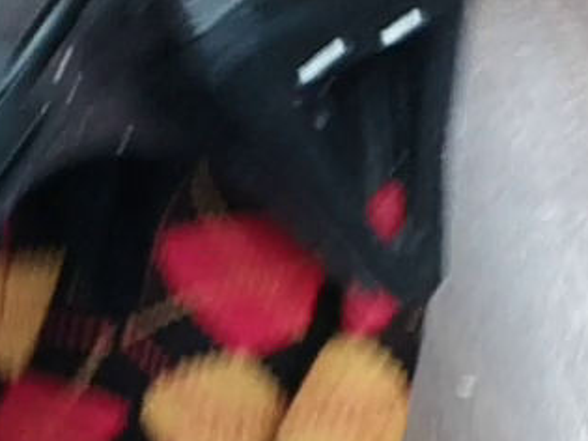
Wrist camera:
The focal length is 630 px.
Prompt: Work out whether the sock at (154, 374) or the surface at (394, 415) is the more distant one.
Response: The sock at (154, 374).

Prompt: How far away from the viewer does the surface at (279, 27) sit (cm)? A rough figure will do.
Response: Around 10 centimetres.

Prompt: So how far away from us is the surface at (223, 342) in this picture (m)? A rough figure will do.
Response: Around 0.16 metres.

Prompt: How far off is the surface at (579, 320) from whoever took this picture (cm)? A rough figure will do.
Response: Around 15 centimetres.

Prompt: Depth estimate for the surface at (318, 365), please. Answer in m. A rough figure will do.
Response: Around 0.14 metres.

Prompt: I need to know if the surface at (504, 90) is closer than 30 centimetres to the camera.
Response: Yes.

